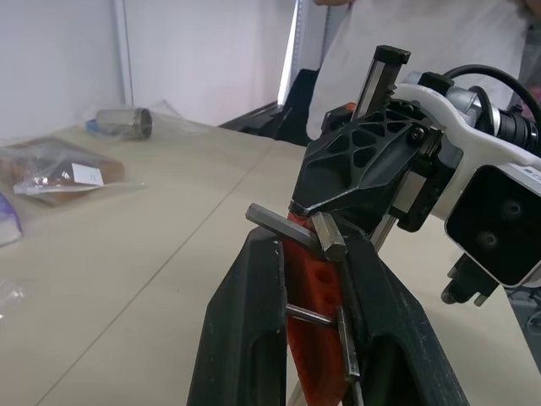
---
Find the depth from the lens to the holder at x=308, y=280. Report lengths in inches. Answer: 3.0 inches
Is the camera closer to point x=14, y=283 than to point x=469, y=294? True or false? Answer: False
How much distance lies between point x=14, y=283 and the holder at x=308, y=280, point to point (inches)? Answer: 13.7 inches
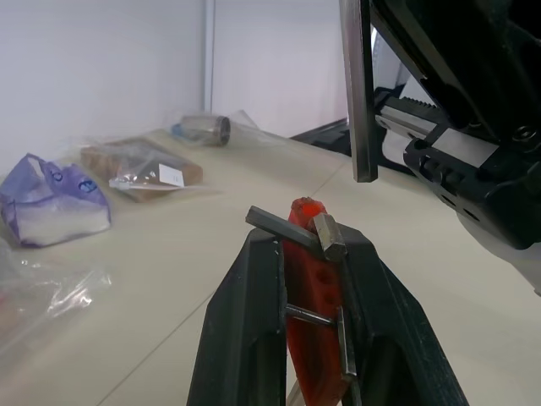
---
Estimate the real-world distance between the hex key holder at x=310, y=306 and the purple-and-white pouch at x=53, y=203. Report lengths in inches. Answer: 14.5 inches
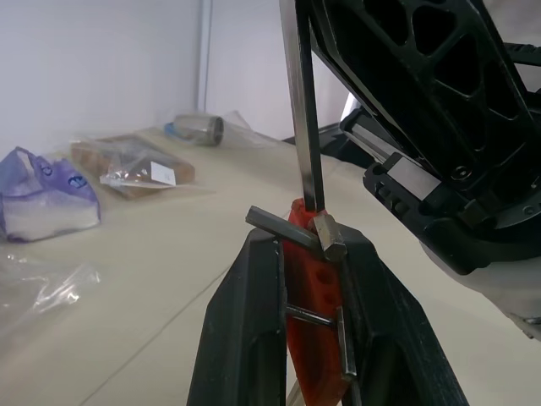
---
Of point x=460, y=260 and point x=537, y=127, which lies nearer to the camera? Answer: Point x=537, y=127
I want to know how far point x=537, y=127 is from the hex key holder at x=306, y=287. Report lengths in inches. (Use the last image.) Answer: 2.5 inches
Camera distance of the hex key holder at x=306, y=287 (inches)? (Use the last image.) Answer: 3.0 inches
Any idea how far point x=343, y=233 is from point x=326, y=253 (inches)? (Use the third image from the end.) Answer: 0.4 inches
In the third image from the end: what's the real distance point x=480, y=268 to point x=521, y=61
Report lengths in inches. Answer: 25.0 inches
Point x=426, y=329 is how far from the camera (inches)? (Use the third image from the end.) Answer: 2.4 inches
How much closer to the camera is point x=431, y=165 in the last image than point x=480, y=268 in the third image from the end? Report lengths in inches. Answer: 2.9 inches
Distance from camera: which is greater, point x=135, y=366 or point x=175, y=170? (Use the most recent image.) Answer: Point x=175, y=170
